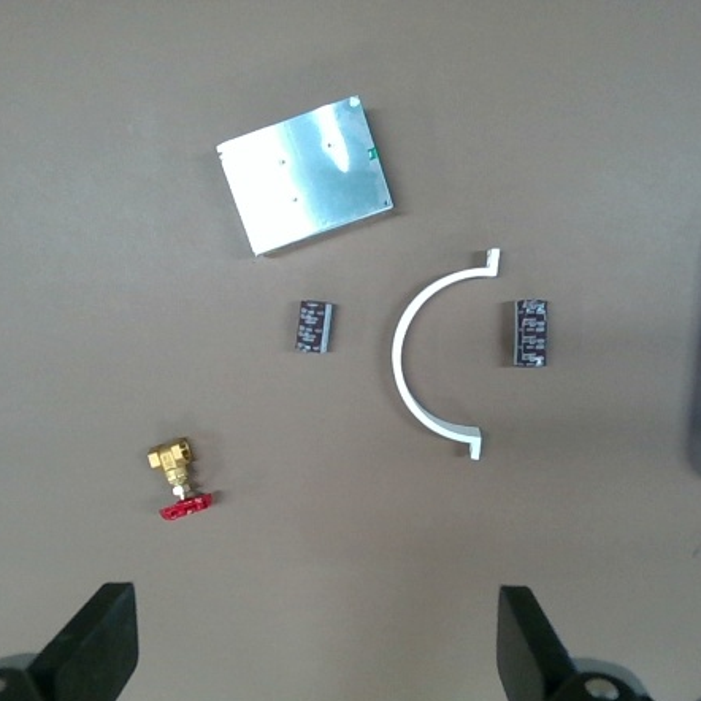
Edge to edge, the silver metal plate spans 13.1 cm.
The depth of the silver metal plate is 53.5 cm.
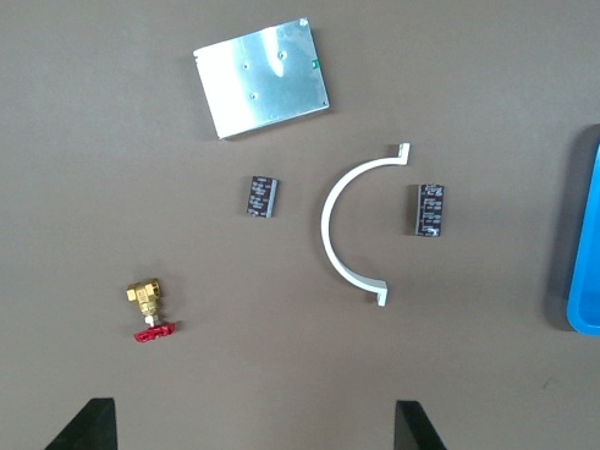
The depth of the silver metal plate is 52.5 cm.
